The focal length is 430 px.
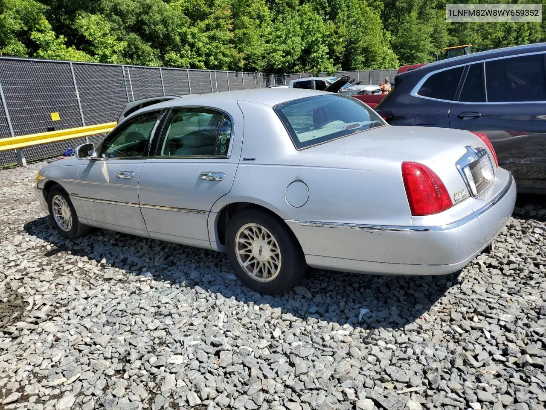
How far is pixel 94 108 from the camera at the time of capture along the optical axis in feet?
44.7

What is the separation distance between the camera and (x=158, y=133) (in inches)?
161

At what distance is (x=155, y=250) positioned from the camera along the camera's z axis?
15.5 feet

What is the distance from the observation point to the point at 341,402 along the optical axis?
92.0 inches

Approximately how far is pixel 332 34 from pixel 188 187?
4192 centimetres

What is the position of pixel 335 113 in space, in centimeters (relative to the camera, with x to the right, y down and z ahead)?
(56, -82, 383)

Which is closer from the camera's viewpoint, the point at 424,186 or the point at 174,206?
the point at 424,186

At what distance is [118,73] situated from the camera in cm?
1454

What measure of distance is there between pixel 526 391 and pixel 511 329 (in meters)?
0.57

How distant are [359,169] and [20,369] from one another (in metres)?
2.64

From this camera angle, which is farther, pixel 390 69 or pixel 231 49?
pixel 390 69

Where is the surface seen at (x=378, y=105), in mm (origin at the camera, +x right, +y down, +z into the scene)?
(1389, -1305, 5625)

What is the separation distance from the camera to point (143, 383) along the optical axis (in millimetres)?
2645

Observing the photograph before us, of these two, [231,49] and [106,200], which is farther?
[231,49]

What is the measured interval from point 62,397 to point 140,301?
1.10 meters

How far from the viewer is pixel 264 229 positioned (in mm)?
3279

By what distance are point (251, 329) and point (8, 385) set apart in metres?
1.60

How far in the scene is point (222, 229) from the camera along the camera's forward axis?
3691mm

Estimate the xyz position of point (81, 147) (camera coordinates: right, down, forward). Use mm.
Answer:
(-2135, -640, 4770)

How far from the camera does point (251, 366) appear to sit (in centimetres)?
270

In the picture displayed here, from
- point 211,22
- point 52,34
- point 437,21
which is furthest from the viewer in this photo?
point 437,21

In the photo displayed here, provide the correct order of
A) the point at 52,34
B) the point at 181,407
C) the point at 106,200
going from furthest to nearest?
the point at 52,34 > the point at 106,200 > the point at 181,407

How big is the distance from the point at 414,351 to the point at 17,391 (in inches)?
98.3
